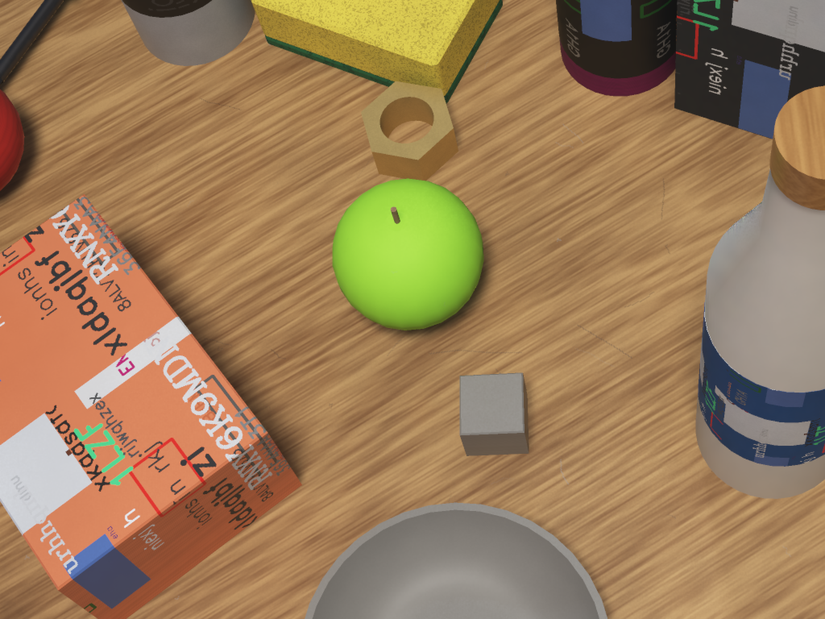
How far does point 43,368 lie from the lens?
60.0 centimetres

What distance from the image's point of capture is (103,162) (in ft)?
2.353

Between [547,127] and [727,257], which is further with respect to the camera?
[547,127]

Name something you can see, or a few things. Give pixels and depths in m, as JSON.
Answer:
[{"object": "nut", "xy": [403, 110], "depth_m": 0.694}]

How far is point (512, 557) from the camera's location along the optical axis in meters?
0.595

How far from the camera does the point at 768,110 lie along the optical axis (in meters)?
0.651

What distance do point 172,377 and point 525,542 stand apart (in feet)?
0.506

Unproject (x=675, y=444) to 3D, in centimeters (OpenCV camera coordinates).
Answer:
(10.9, 5.6, 61.7)

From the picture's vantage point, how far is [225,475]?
0.579 m

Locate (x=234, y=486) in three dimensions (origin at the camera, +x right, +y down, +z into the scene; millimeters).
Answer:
(-71, 70, 591)

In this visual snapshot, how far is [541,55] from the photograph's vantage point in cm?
70.8

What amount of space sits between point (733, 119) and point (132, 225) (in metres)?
0.281

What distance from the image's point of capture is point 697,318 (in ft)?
2.097

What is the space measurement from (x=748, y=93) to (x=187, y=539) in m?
0.304

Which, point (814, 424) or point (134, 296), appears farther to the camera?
point (134, 296)

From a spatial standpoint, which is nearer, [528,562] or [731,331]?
[731,331]

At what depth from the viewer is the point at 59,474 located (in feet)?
1.901

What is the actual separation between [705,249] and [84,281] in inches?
10.49
